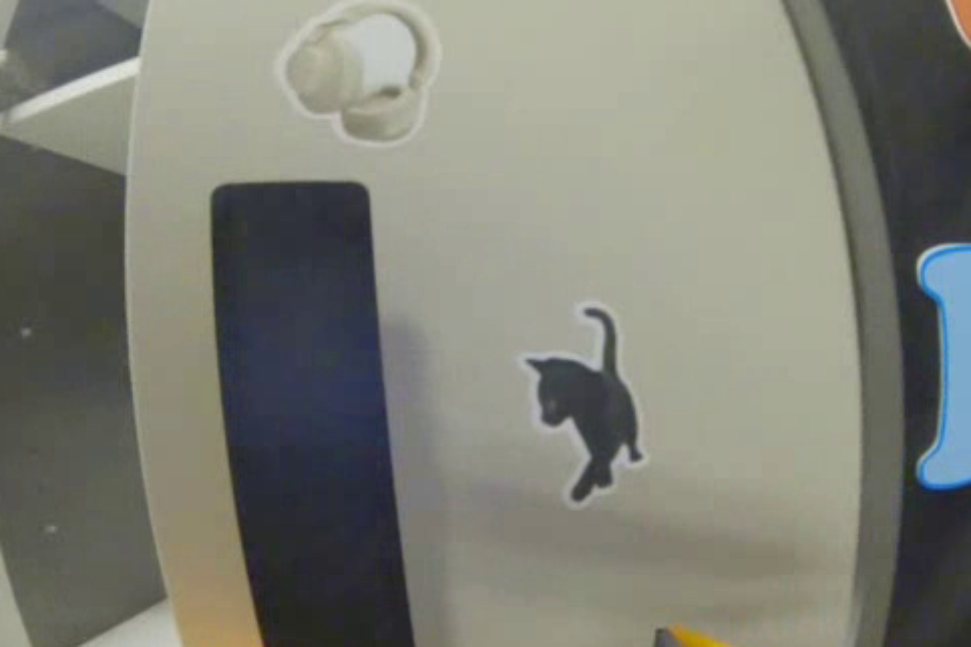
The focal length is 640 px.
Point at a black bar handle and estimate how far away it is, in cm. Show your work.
Location: (302, 487)
Edge pixels: (233, 496), (393, 478)
Span in pixels = √((393 - 233)² + (496 - 478)²) = 161 px
True span ≈ 3.1 cm
Depth = focal length · true span / span in pixels = 640 · 3.1 / 161 = 12.3 cm
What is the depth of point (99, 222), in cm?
44.6
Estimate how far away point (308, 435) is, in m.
0.115
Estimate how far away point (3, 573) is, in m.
0.294
